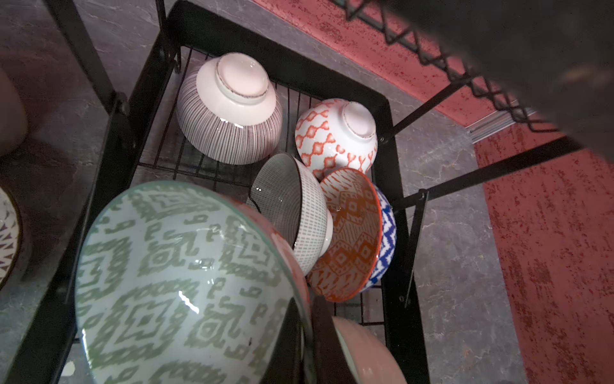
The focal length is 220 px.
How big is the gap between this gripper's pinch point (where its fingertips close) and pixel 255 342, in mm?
53

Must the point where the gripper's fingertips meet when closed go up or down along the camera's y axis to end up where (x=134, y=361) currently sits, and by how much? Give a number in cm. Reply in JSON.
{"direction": "down", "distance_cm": 3.6}

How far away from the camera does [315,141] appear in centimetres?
25.0

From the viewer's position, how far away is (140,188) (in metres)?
0.087

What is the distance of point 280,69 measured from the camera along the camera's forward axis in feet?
0.923

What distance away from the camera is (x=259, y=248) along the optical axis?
123mm

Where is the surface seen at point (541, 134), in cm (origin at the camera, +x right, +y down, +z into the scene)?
(52.0, -10.6, 47.0)

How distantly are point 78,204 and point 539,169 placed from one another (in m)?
0.749

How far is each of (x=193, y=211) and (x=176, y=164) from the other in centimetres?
13.7

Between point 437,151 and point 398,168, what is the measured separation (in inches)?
9.89

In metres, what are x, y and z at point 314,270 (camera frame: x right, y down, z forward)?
(0.012, 0.084, 0.232)

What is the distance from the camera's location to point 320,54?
394 mm

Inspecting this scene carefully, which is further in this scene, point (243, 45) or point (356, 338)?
point (243, 45)

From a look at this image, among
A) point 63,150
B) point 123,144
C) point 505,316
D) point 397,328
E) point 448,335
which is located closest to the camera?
point 123,144

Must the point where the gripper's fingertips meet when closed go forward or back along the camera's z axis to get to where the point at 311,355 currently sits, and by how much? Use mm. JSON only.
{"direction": "back", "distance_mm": 29}

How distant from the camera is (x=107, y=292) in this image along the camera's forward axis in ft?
0.364

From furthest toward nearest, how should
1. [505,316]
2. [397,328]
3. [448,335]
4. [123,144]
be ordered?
[505,316] → [448,335] → [397,328] → [123,144]

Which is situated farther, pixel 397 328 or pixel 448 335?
pixel 448 335

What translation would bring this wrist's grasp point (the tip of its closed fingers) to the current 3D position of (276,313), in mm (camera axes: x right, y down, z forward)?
(-14, 16, 27)

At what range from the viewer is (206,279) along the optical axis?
0.448 feet

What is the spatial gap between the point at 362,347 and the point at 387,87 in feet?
1.463

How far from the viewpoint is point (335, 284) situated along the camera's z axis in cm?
21.4

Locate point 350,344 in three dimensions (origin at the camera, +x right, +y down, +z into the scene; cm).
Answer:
(3.2, 10.1, 14.8)

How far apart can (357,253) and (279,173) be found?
117 mm

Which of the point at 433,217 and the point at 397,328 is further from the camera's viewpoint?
the point at 433,217

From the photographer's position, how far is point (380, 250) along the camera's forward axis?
0.521 feet
